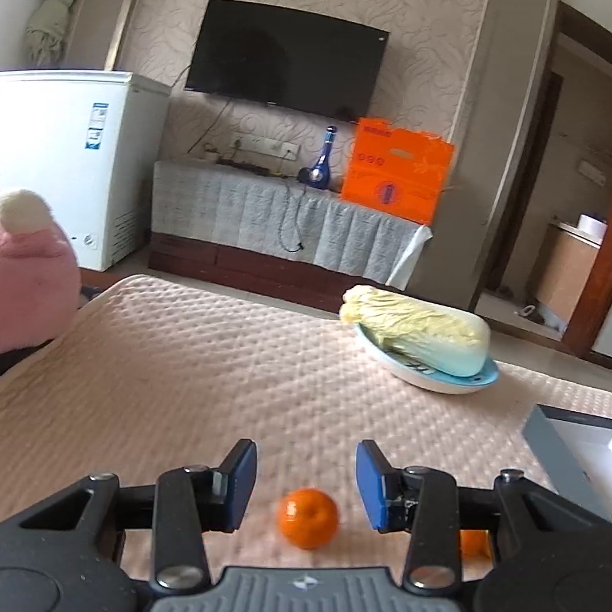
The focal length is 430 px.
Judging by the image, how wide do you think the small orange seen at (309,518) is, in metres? 0.042 m.
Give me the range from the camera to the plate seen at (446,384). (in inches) 19.1 in.
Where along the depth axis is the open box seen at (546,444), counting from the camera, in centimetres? 41.2 cm.
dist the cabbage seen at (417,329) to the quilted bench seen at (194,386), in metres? 0.284 m.
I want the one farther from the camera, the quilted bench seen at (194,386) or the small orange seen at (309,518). The quilted bench.
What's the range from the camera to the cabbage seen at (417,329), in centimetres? 52.4 cm.
